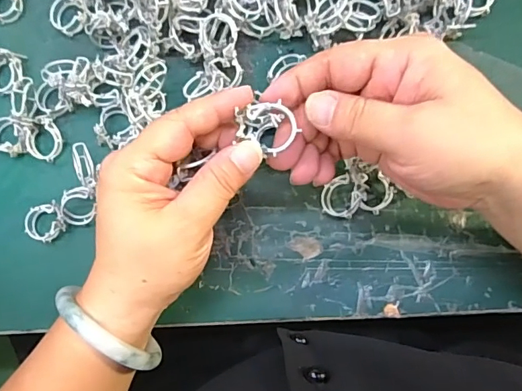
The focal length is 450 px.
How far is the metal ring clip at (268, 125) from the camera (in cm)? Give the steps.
Opposite edges: (235, 131), (301, 131)
True size ~ 3.3 cm
Apparent size = 301 - 235 = 66 px
Distance from the camera = focal length * true size / apparent size = 450 * 3.3 / 66 = 22.5 cm
